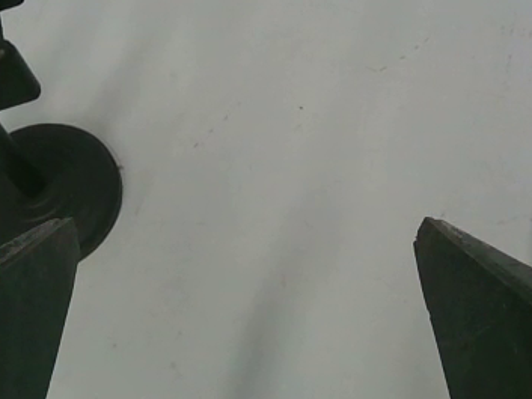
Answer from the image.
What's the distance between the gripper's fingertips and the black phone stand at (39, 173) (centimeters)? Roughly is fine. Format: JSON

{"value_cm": 29}

